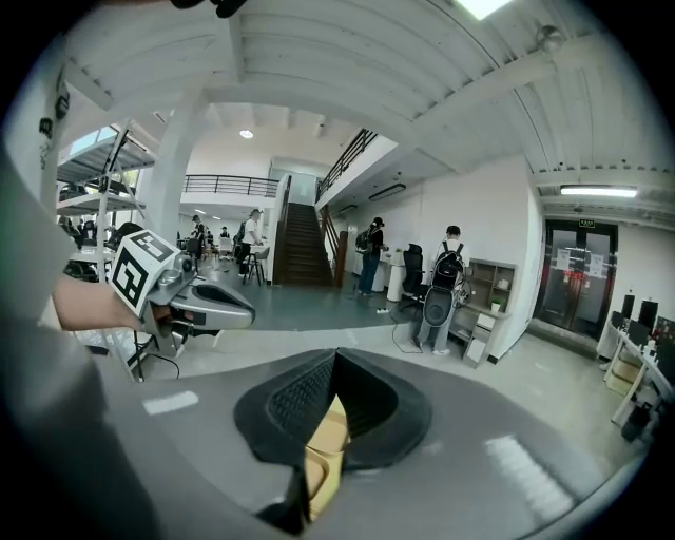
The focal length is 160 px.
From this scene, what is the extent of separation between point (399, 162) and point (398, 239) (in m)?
1.621

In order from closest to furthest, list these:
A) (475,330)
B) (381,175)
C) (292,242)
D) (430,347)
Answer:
(475,330), (430,347), (381,175), (292,242)

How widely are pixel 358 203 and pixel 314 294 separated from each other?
3.410 metres

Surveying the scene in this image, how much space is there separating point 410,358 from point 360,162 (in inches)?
125.67

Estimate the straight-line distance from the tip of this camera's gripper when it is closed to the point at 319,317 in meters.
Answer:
1.913

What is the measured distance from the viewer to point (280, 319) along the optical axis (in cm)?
175.8

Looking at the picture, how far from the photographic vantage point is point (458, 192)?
80.77 inches

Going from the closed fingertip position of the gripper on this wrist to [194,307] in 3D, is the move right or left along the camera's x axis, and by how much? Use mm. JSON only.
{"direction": "left", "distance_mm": 161}

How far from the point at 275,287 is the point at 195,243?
3.359 metres

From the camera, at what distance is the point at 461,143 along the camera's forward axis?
4.753 feet

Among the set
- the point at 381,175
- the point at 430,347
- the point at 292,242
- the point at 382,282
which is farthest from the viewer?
the point at 292,242

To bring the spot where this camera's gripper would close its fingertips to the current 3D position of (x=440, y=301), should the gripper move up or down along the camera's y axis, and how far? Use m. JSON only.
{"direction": "down", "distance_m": 0.282}

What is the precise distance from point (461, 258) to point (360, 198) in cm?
354.5

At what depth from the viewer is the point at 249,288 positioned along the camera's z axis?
103.43 inches

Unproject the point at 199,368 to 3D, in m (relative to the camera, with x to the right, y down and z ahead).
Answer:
(-1.259, 0.890, 1.061)

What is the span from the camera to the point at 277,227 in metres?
2.929

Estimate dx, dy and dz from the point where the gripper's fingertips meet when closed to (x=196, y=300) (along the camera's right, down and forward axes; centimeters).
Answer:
(-16.6, -1.8, 5.2)

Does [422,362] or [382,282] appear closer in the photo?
[422,362]

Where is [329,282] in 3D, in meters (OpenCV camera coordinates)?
(-0.166, 0.233, 3.627)

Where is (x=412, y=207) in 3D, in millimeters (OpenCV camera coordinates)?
(1588, -1354, 3018)

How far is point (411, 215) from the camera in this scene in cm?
304.7

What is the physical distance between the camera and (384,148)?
73.62 inches

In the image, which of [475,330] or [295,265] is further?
[295,265]

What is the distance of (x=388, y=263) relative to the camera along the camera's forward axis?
3.266m

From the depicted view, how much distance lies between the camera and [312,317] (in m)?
1.915

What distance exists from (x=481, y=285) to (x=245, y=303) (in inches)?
99.73
